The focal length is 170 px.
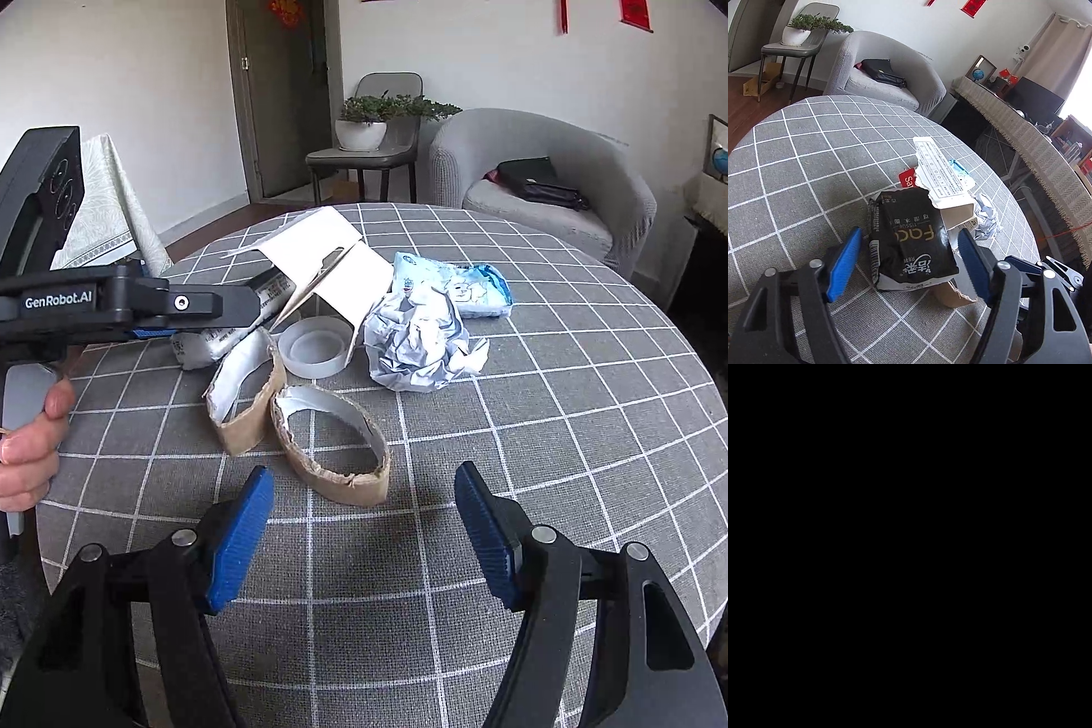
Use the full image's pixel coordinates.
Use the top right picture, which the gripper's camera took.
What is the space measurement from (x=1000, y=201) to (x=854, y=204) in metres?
0.27

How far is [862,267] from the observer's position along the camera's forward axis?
106mm

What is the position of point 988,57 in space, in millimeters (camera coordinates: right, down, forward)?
(777, -1235, 1232)

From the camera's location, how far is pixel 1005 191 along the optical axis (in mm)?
340

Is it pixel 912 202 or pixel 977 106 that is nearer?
pixel 912 202

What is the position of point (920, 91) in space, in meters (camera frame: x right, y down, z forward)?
(0.070, -0.605, 1.033)

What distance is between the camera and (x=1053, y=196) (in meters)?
0.58

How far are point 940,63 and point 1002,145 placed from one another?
948 millimetres

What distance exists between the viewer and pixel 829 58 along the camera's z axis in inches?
41.21

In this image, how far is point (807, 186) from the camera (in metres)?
0.12

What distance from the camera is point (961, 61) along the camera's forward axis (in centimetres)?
128.3

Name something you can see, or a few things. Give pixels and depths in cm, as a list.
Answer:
- black tissue pack (914, 238): 10.2 cm
- torn white box (943, 179): 11.7 cm

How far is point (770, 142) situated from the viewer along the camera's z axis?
0.412 ft

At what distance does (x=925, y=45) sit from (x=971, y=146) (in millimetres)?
1107

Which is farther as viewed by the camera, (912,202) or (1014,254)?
(1014,254)

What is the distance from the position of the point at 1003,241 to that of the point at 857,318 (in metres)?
0.22

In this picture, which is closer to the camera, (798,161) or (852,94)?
(798,161)

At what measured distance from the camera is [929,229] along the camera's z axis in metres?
0.11
